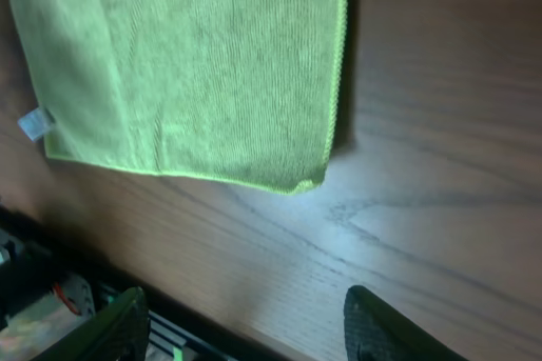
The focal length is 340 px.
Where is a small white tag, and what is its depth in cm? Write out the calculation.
Location: (35, 122)
Opposite edges: (24, 131), (46, 117)
Size in the image = √((46 − 24)² + (131 − 117)²) = 26 px
True size ≈ 2.5 cm
Distance from the camera = focal length × true size / size in the image = 340 × 2.5 / 26 = 32.7 cm
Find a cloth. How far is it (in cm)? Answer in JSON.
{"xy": [187, 84], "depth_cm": 23.9}
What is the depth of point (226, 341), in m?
0.318
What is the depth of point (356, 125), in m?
0.191
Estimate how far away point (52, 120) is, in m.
0.340
